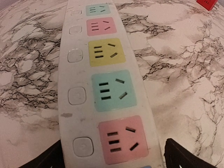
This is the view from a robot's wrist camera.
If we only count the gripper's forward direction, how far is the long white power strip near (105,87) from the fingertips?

1.0 in.

